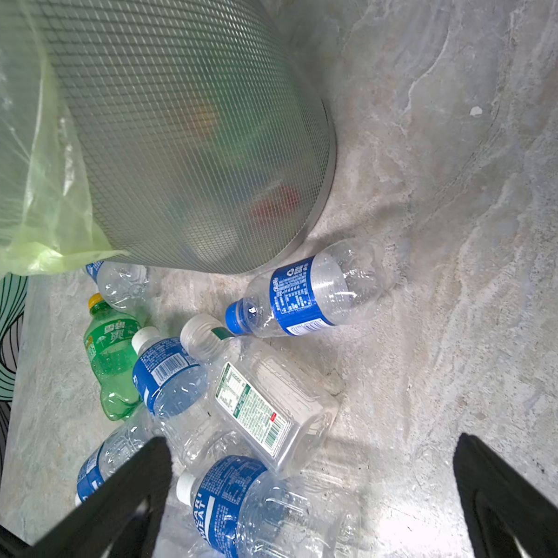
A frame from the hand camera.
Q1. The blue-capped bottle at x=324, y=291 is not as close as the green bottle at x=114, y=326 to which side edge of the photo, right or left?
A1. left

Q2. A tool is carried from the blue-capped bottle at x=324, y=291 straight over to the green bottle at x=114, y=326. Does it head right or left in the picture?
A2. left

